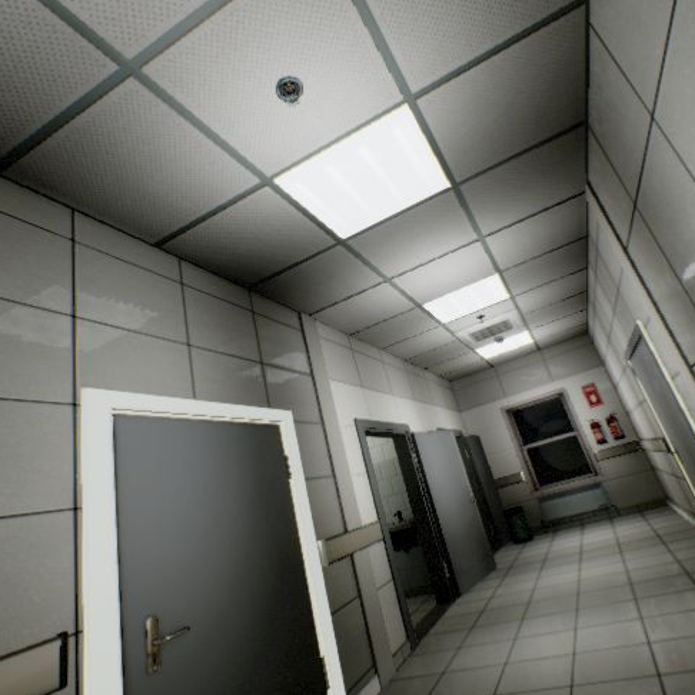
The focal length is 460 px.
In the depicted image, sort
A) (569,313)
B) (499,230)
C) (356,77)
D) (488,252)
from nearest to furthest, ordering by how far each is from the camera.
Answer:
(356,77) → (499,230) → (488,252) → (569,313)

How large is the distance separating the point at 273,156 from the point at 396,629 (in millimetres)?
4155

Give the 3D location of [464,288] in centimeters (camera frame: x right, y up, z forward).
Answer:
(138, 72, 527)

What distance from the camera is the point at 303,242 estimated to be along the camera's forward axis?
3602 millimetres

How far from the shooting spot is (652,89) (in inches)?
74.6

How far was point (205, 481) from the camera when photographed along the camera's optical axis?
2.93 metres

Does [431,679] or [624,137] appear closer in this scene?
[624,137]

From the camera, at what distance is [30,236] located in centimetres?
245

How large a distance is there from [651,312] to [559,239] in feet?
4.81

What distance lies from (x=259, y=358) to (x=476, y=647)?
3.07 meters

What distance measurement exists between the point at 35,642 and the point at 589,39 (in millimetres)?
3826

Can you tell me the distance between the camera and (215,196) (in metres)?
2.88

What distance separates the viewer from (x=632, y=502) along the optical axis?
827cm

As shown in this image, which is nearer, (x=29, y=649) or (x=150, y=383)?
(x=29, y=649)

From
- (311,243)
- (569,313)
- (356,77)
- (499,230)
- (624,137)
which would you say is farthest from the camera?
(569,313)

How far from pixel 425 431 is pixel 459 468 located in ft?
2.46

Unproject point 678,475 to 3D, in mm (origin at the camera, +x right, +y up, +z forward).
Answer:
(4166, -1581, 5695)

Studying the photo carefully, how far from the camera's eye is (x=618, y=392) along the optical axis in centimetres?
822

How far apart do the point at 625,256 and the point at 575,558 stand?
14.6 feet

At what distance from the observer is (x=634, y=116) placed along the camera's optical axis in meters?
2.22

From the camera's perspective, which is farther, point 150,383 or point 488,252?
point 488,252

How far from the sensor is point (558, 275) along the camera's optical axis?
560cm

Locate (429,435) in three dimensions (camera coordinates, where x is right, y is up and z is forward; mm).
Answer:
(1225, -1255, 6783)
